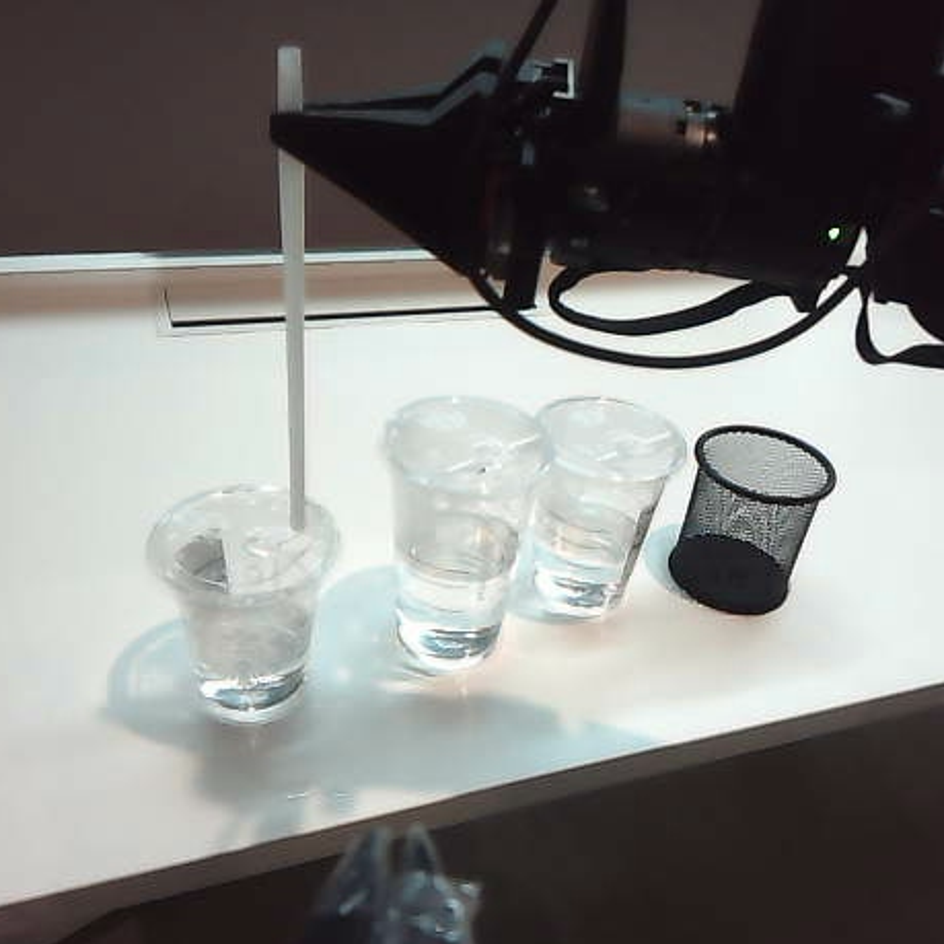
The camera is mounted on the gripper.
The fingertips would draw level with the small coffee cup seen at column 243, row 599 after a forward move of 12.2 inches.
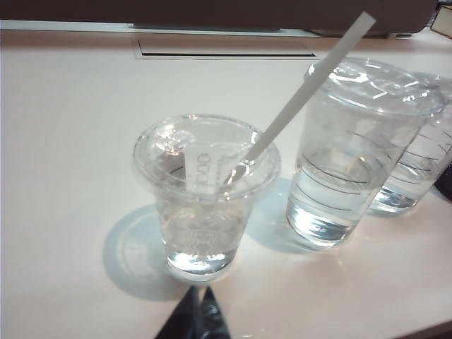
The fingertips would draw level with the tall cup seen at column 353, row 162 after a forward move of 5.5 inches.
